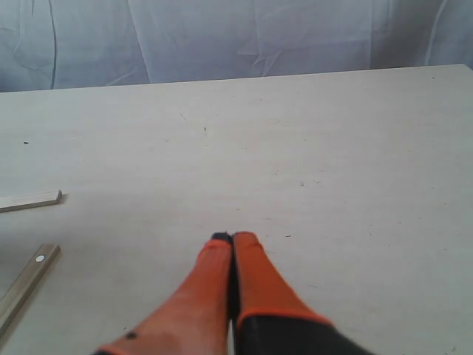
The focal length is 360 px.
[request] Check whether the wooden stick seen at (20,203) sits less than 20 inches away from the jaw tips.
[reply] Yes
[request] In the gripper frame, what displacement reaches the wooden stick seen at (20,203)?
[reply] Left: 9.5 inches / down: 4.6 inches / forward: 10.9 inches
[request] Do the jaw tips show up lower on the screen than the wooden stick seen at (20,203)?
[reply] Yes
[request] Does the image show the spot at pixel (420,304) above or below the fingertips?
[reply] Below
